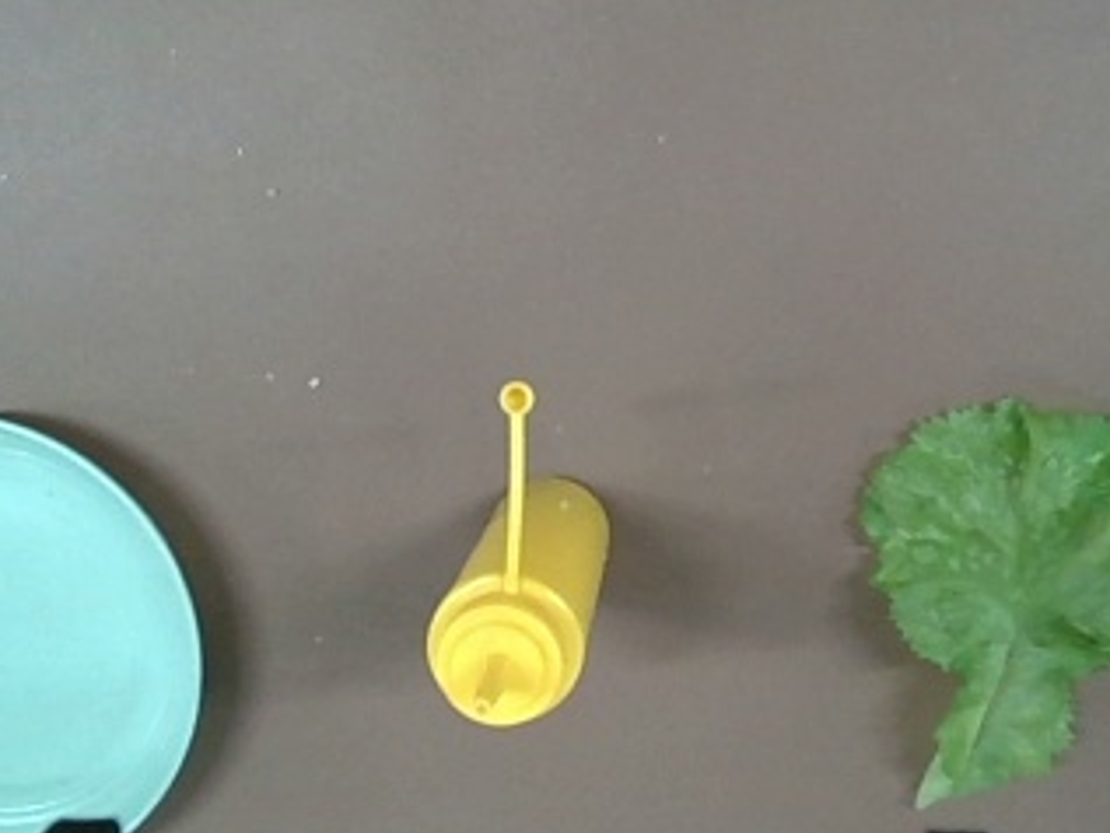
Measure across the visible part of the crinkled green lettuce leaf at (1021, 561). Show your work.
Actual size ≈ 14.4 cm
Opposite edges: (990, 406), (1061, 753)
Size in the image = √((1061 - 990)² + (753 - 406)²) = 354 px
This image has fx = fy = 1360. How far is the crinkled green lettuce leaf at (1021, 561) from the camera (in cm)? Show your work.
Distance from the camera = focal length · actual size / size in the image = 1360 · 14.4 / 354 = 55.3 cm
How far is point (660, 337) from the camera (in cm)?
53.6
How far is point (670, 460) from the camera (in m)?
0.542
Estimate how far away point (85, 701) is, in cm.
56.2
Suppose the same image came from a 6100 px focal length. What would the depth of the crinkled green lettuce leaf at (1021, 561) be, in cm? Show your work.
Distance from the camera = focal length · actual size / size in the image = 6100 · 14.4 / 354 = 248.1 cm
